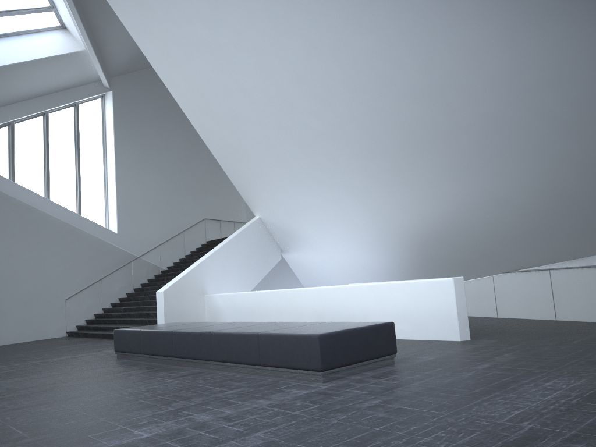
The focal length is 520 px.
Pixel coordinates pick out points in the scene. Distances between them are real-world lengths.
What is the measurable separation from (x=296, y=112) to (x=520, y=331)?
6.67 meters

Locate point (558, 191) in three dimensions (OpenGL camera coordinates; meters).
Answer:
(4.73, 0.58, -9.37)

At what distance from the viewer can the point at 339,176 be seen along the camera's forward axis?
43.5 ft

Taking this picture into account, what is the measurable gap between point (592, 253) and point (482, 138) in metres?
3.36

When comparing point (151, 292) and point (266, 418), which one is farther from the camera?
point (151, 292)

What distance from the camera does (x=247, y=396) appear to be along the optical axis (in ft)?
18.6

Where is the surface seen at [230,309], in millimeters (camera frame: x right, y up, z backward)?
(-1802, -2301, -13836)

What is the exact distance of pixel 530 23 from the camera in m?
7.13

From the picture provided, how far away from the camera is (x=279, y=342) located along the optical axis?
21.7ft

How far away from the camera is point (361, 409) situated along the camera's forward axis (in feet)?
15.4

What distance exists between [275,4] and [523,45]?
4525mm

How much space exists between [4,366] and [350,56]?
9078 millimetres

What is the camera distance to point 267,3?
9693 millimetres

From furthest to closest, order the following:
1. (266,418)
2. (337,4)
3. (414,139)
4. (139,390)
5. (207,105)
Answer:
(207,105) > (414,139) > (337,4) > (139,390) > (266,418)

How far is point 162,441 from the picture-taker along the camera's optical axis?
13.6ft

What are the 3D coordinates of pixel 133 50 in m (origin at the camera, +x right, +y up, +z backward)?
(-6.54, 6.89, -20.53)

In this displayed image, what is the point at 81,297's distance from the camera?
61.1ft

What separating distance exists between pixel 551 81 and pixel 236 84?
7.24 m

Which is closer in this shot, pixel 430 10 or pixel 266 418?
pixel 266 418

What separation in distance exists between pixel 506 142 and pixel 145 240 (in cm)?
1609

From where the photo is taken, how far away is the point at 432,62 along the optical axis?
28.3 ft

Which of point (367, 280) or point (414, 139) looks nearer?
point (414, 139)

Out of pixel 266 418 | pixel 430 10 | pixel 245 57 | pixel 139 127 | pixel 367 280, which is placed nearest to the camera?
pixel 266 418
